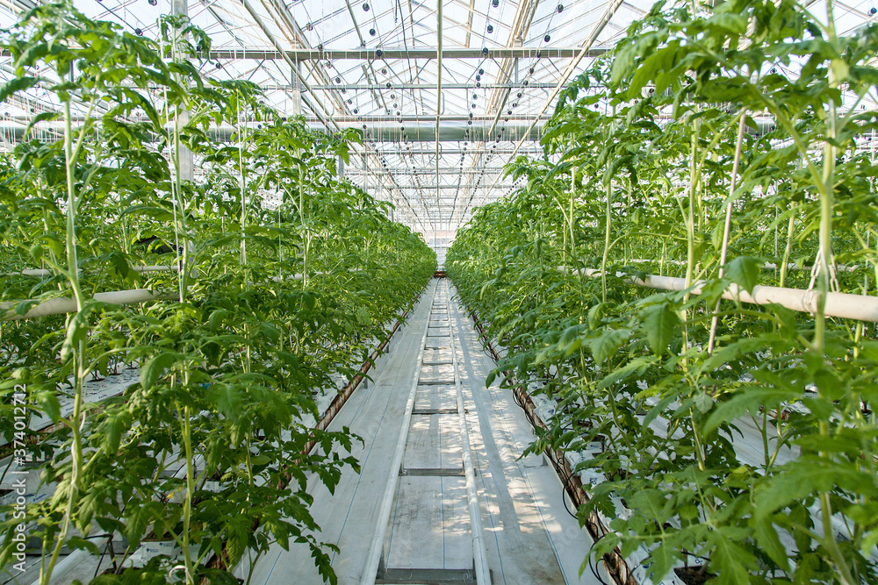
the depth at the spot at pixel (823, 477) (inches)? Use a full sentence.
In this image, the depth of the spot at pixel (823, 477) is roughly 44.6 in.
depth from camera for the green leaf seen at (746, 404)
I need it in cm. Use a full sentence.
The green leaf seen at (746, 404) has a depth from the camera of 121.8 cm.
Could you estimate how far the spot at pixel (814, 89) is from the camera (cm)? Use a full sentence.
The spot at pixel (814, 89) lies at roughly 137.5 cm from the camera.
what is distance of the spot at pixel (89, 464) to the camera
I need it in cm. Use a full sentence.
The camera is separated from the spot at pixel (89, 464) by 172.1 cm.
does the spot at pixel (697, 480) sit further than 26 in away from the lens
yes
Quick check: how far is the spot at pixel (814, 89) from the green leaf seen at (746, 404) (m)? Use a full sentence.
Taking depth into account, the spot at pixel (814, 89) and the green leaf seen at (746, 404) are 0.854 m apart.
